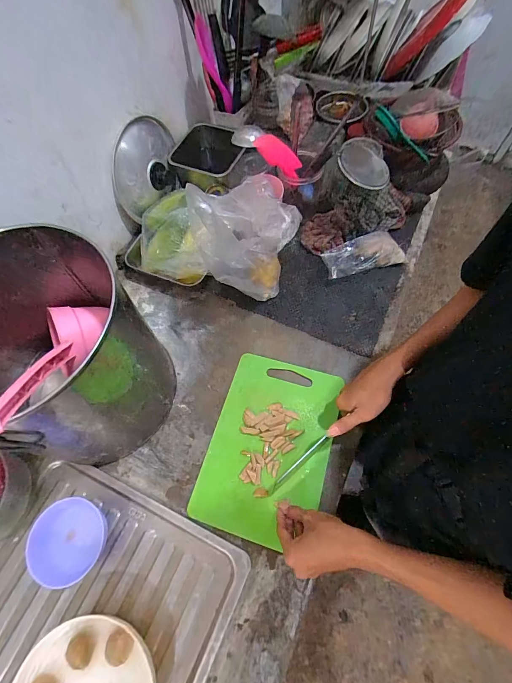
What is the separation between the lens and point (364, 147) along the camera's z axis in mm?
661

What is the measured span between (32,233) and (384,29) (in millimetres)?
969

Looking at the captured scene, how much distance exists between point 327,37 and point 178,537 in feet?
3.943

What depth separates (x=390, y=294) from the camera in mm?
673

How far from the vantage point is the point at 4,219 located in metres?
0.473

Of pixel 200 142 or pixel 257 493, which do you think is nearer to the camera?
pixel 257 493

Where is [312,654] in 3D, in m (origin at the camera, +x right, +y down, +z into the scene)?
(0.180, 0.993, 1.026)

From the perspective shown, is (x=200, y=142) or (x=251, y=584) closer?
(x=251, y=584)

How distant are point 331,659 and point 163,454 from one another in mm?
1011

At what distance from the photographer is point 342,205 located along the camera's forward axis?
2.276 ft

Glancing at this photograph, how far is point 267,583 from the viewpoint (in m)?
0.483

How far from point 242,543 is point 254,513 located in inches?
1.81

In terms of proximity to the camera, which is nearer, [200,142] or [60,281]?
[60,281]

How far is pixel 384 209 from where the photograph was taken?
0.697 metres

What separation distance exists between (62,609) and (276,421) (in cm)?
41.3

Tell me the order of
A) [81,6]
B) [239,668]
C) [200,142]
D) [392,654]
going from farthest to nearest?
1. [392,654]
2. [200,142]
3. [81,6]
4. [239,668]

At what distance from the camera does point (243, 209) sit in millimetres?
527

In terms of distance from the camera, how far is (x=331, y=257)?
0.698 m

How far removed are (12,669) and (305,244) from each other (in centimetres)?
86.8

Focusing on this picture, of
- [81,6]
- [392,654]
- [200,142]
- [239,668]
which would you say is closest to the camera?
[239,668]

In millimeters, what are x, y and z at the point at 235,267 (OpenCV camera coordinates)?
(-37, -137, 600)

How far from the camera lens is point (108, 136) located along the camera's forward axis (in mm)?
603

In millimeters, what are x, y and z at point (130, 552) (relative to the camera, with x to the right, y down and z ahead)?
(-199, 334, 511)
